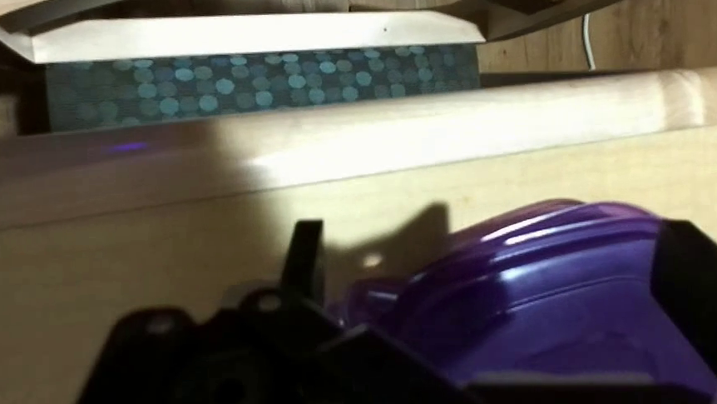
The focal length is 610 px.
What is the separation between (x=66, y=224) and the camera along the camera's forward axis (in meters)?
0.20

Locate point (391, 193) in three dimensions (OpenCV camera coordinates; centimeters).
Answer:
(1.3, -0.3, 23.9)

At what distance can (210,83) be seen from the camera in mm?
512

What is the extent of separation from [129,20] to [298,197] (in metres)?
0.35

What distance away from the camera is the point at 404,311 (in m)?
0.21

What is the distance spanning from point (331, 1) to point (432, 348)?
0.75 meters

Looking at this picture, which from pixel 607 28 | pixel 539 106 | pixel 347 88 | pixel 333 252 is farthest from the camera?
pixel 607 28

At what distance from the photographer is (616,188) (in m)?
0.28

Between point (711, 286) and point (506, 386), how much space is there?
0.06 meters

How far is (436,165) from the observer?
0.798 ft

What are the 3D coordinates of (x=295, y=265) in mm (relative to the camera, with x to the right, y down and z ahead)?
(-13, 13, 132)

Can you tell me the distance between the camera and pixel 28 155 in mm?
199

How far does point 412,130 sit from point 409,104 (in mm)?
12

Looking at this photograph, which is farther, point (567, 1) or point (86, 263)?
point (567, 1)

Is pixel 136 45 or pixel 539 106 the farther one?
pixel 136 45

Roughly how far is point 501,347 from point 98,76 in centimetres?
39.8

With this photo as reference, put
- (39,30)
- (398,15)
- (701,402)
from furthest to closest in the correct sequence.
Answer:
1. (398,15)
2. (39,30)
3. (701,402)

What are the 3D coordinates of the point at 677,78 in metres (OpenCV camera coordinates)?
(0.152, -0.059, 0.284)

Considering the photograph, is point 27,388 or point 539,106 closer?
point 27,388

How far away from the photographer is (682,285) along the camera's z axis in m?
0.14

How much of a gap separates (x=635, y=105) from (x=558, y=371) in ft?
0.41

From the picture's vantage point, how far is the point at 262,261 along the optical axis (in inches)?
8.96

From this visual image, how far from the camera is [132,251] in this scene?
0.694 ft
